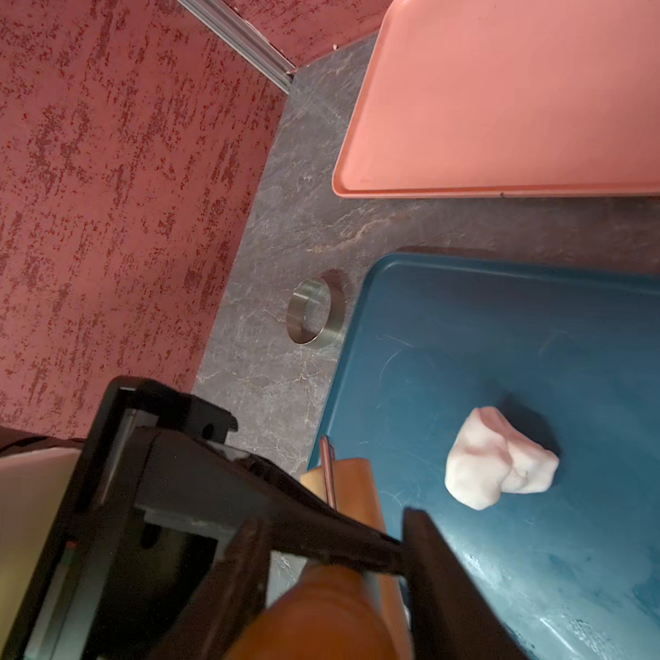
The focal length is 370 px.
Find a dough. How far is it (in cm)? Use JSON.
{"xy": [498, 458], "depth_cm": 23.6}
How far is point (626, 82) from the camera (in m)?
0.276
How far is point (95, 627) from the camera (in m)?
0.094
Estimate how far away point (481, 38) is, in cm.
38.2
